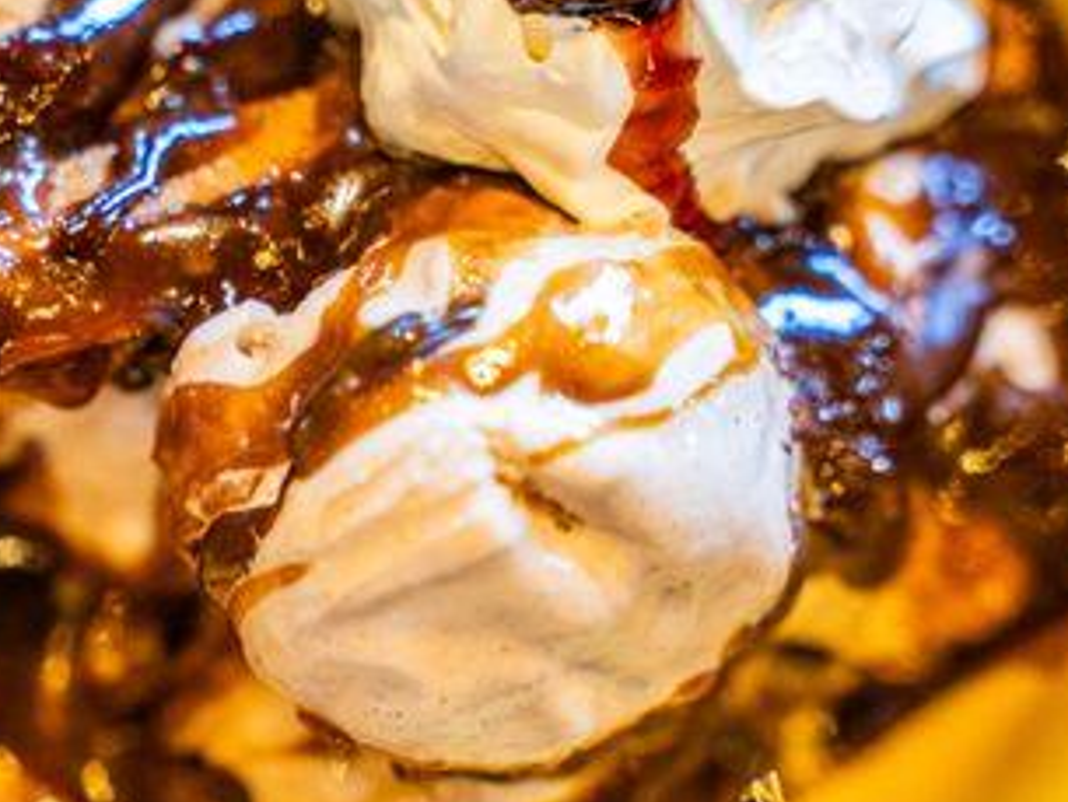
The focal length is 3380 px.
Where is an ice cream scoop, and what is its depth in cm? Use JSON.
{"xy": [488, 485], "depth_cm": 26.9}
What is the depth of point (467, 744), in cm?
28.9
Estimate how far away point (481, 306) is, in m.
0.274
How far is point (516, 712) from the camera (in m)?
0.284
